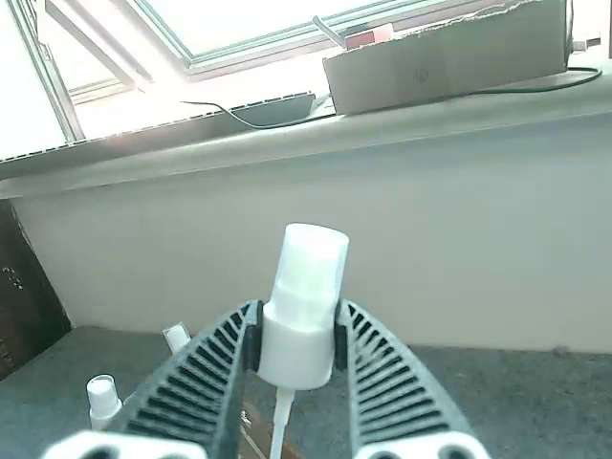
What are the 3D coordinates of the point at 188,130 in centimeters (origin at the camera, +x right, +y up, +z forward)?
(-13.0, 10.1, 44.0)

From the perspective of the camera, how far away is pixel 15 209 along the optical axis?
652 mm

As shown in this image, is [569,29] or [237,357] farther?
[569,29]

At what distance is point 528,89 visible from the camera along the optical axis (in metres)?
0.306

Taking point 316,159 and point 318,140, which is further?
point 316,159

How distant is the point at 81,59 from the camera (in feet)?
2.843

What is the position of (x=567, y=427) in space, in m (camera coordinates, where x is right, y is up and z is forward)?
(0.203, -0.160, 0.349)

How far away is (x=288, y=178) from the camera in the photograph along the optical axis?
1.491 ft

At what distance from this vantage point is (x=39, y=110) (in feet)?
2.324

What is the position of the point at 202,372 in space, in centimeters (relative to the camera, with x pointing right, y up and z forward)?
(-2.6, -3.2, 9.7)

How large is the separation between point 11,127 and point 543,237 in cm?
75.7

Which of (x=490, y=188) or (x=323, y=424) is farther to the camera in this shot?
(x=323, y=424)

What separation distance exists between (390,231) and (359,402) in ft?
1.170

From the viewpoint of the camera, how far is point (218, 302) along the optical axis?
0.574 meters

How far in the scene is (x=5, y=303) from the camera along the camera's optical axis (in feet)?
2.117

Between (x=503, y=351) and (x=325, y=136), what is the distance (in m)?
0.283

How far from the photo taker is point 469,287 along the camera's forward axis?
0.431 metres

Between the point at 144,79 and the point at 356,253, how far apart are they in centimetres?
70.1

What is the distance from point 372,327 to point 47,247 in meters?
0.697

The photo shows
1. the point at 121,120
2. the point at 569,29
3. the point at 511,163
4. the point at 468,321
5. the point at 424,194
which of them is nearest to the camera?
the point at 569,29

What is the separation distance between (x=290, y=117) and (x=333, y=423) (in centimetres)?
29.8

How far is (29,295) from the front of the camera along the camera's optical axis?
672mm

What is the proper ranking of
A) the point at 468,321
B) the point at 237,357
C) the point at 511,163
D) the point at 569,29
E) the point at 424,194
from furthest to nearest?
1. the point at 468,321
2. the point at 424,194
3. the point at 511,163
4. the point at 569,29
5. the point at 237,357
